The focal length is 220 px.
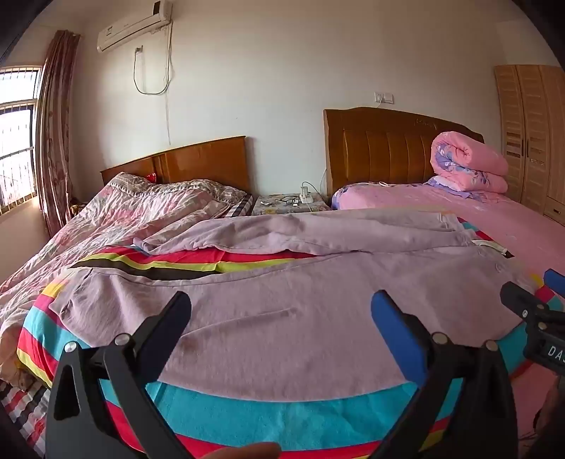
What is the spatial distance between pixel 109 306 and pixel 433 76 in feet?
8.281

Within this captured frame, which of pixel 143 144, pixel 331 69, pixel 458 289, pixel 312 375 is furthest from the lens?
pixel 143 144

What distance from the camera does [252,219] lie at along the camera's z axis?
55.0 cm

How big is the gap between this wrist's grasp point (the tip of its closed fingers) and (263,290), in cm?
20.5

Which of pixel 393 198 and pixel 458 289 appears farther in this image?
pixel 393 198

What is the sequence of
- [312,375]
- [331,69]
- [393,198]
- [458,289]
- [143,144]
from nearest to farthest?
[312,375], [458,289], [393,198], [331,69], [143,144]

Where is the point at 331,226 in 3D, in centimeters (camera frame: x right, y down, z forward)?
(11.4, -1.3, 49.2)

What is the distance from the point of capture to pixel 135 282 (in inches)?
13.01

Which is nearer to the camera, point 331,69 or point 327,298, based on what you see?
point 327,298

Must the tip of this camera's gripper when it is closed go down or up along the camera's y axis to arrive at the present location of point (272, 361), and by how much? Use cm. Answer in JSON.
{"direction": "down", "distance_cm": 10.7}

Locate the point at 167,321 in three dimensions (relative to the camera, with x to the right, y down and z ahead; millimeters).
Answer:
(-51, 39, 82)

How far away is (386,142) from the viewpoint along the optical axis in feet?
4.626

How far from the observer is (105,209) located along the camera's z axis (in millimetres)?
1240

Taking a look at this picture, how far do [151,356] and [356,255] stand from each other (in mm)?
372

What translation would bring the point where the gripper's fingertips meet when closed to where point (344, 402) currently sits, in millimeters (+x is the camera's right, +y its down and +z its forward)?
(59, 126, 23)

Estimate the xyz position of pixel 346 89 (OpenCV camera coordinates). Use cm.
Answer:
(50.9, -111.7, 139.3)

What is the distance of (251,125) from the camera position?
1518mm

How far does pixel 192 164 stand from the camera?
157.6 cm

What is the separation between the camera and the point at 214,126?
4.953 ft

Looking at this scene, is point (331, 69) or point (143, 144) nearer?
point (331, 69)

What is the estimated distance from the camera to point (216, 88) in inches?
54.55

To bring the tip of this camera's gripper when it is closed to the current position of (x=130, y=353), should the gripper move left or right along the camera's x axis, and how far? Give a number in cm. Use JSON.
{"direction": "left", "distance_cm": 5.4}

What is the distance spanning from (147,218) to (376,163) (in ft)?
5.349

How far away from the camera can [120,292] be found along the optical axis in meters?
0.284

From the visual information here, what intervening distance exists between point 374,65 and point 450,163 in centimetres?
99.8

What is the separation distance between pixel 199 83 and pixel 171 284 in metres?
1.698

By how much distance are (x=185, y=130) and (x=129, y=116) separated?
659mm
